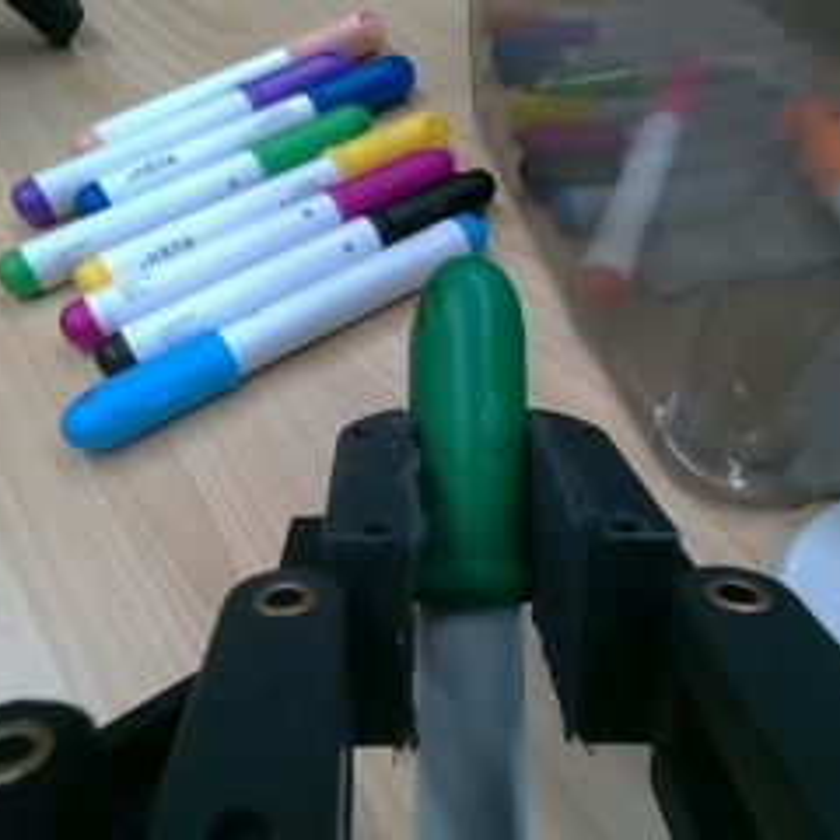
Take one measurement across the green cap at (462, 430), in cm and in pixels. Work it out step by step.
True span ≈ 1.4 cm
Edges: (418, 431), (523, 429)
Span in the image = √((523 - 418)² + (431 - 429)²) = 105 px
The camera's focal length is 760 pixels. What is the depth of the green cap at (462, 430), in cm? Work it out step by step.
Distance from the camera = focal length · true span / span in the image = 760 · 1.4 / 105 = 10.1 cm
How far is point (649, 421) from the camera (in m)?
0.195
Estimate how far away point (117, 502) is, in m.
0.195
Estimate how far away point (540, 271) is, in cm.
24.2
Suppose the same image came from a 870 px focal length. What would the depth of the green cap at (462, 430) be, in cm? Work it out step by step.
Distance from the camera = focal length · true span / span in the image = 870 · 1.4 / 105 = 11.6 cm
